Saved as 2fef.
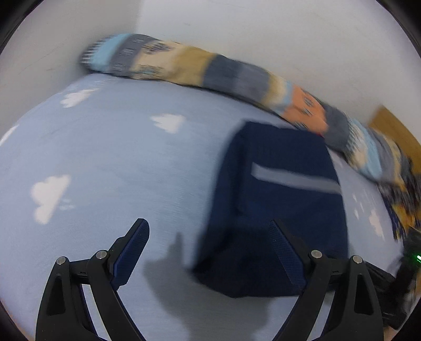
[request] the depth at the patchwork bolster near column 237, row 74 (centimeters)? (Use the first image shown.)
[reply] approximately 45.0 centimetres
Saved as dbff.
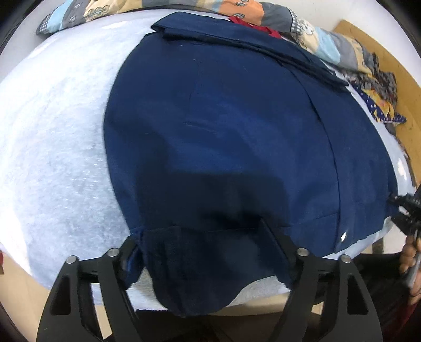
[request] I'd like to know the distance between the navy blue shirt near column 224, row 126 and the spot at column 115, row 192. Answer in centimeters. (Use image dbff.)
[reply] approximately 9.2 centimetres
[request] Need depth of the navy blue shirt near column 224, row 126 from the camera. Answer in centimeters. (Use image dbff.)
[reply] approximately 12.2 centimetres
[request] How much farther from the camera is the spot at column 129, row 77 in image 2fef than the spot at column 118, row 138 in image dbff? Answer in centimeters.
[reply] 40.1 centimetres
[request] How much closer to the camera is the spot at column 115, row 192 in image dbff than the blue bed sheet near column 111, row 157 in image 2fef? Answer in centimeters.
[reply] 15.3 centimetres
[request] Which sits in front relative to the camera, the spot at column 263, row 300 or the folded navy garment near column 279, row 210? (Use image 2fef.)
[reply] the spot at column 263, row 300
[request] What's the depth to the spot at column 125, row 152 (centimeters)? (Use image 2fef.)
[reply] approximately 25.9 centimetres
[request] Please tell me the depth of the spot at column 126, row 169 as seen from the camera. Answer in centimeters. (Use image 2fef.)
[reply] approximately 23.8 centimetres
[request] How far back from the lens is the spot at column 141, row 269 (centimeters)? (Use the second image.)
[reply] approximately 7.8 centimetres
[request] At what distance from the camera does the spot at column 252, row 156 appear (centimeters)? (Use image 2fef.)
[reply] approximately 27.8 centimetres
